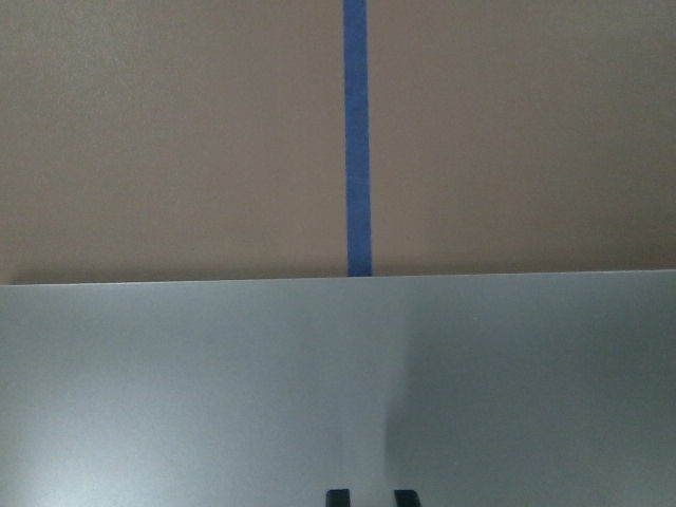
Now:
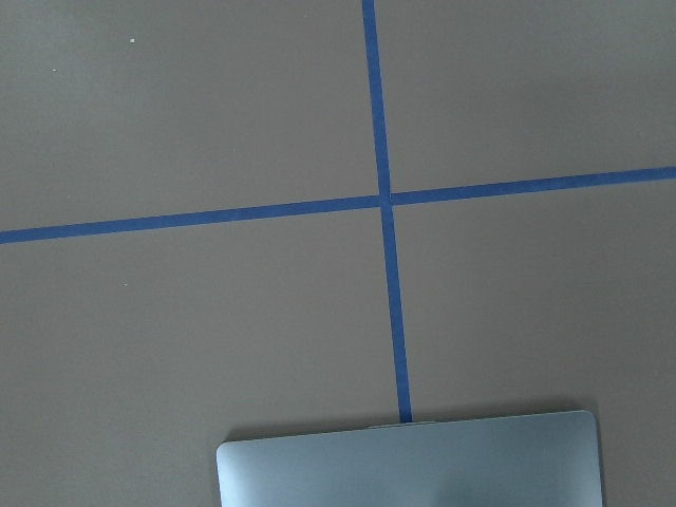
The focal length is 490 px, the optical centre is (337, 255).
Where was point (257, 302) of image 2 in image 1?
[100, 44]
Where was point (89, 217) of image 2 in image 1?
out of view
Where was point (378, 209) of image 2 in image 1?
out of view
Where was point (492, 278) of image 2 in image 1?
[545, 19]
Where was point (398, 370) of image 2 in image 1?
[354, 182]
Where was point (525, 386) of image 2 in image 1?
[604, 228]
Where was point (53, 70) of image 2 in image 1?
out of view
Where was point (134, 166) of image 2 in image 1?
out of view
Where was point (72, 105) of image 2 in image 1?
out of view
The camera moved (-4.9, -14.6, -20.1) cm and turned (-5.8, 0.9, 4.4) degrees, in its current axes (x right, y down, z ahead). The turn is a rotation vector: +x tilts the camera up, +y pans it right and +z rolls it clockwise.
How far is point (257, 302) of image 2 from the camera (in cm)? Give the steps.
Match in image 1: (100, 44)
Lens distortion: small
Corrected for the turn = (100, 44) rotated by (5.8, -0.9, -4.4) degrees = (60, 1)
Shift in y = 1 - 302 = -301 px
Pixels from centre = 1 - 255 = -254 px
Depth = (focal length × move down - pixels from centre × move ahead) / shift = (490 × (-14.6) - (-254) × (-20.1)) / (-301) = (-7154 - 5105.4) / (-301) = -12259.4 / (-301) = 40.7 cm
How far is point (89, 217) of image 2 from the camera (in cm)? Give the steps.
Match in image 1: out of view, so can't triangulate
Depth by eye ≈ 41.0 cm
